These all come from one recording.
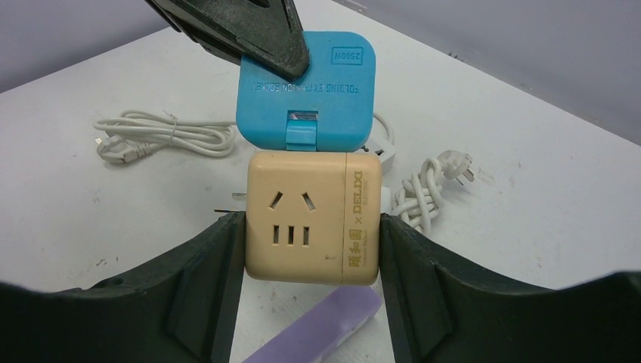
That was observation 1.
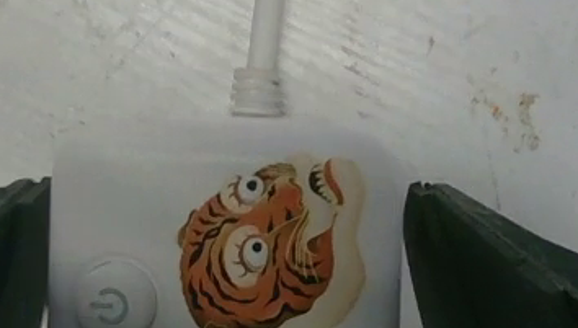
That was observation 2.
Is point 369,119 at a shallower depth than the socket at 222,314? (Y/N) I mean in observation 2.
N
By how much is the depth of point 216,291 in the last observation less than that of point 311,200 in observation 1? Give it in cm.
2.5cm
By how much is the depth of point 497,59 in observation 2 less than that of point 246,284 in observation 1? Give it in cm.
12.6cm
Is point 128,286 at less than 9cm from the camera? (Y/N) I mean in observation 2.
N
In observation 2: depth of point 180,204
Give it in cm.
about 10.8cm
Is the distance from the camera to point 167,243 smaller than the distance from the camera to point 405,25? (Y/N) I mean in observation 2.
Y
